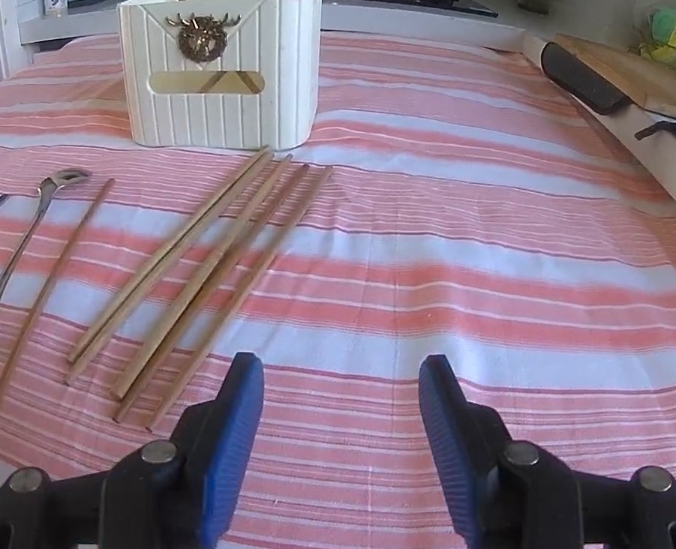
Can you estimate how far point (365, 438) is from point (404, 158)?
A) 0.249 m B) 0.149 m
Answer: A)
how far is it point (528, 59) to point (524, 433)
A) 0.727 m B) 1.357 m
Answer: A)
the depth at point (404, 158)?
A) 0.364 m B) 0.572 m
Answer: A)
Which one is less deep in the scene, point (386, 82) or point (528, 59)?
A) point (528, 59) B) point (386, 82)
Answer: B)
